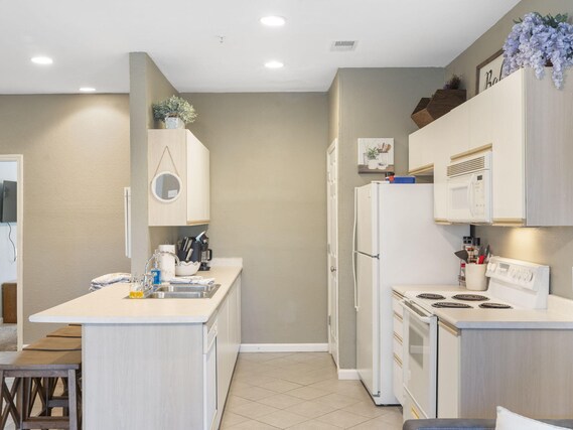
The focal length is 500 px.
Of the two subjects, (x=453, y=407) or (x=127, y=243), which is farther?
(x=127, y=243)

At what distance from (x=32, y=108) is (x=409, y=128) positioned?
3.79m

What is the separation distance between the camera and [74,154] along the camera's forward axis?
513cm

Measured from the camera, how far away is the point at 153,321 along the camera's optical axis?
258 centimetres

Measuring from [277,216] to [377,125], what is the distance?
1.47m

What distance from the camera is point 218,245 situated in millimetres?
5206

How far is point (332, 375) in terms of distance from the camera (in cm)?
452

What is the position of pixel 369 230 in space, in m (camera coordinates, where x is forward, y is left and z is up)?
(3.81, -0.62, -0.11)

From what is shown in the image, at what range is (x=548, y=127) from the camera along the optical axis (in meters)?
2.39

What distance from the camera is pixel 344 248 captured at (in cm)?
440

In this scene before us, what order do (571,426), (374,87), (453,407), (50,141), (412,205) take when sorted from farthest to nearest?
1. (50,141)
2. (374,87)
3. (412,205)
4. (453,407)
5. (571,426)

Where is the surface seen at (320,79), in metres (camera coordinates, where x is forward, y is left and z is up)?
(4.72, -0.32, 1.28)

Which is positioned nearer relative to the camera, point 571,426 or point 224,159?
point 571,426

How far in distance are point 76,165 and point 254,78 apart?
6.82 ft

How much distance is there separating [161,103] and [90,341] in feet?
6.64

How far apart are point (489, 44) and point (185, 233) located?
10.7ft

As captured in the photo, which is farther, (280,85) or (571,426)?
(280,85)

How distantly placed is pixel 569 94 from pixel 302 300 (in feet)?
11.1

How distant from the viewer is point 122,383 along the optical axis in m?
2.61

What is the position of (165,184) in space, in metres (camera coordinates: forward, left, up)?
(3.84, 0.93, 0.23)

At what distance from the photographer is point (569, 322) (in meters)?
2.38

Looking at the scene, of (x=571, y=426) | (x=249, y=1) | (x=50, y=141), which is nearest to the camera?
(x=571, y=426)

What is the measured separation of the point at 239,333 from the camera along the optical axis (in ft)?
16.1
